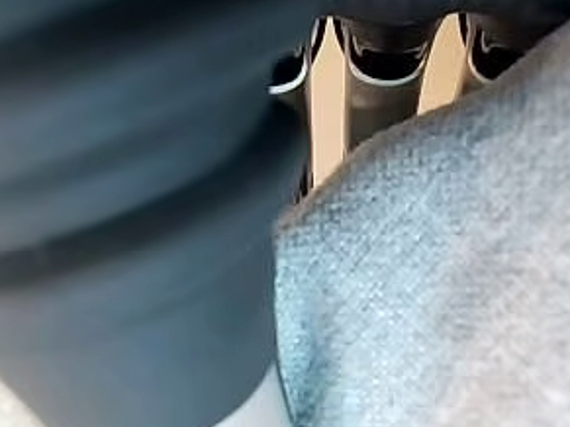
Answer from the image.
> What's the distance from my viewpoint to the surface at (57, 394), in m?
It's about 0.064m away.
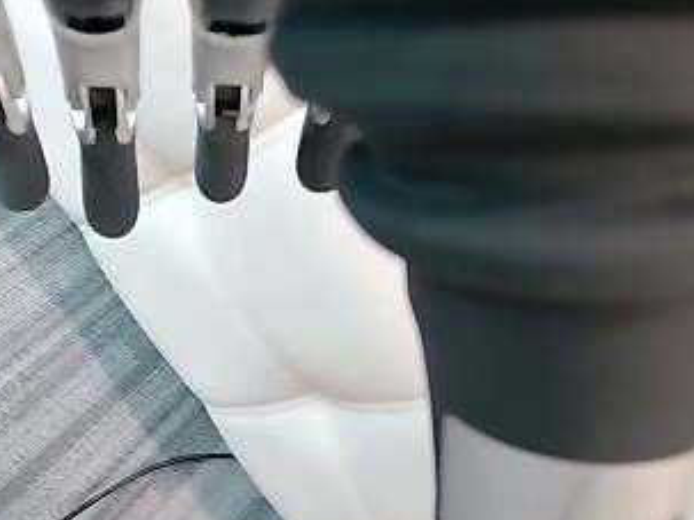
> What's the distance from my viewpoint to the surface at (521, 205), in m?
It's about 0.065m away.
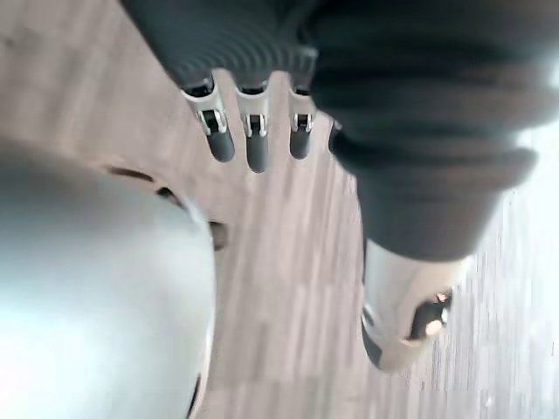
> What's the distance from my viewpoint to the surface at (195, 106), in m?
It's about 0.152m away.
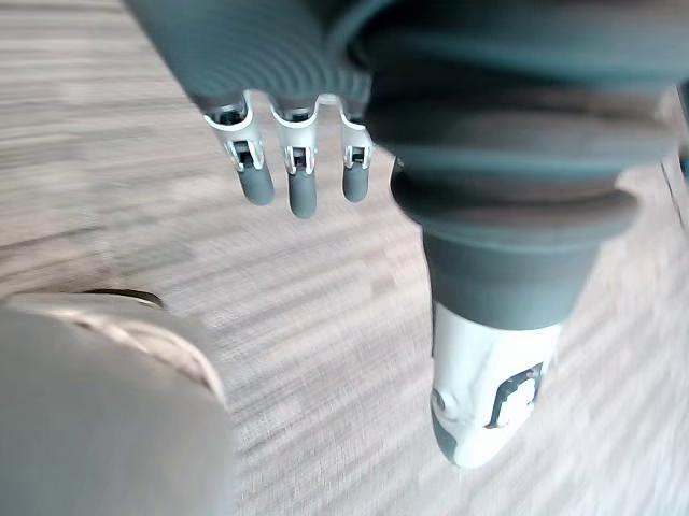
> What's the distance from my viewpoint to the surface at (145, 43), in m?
It's about 0.563m away.
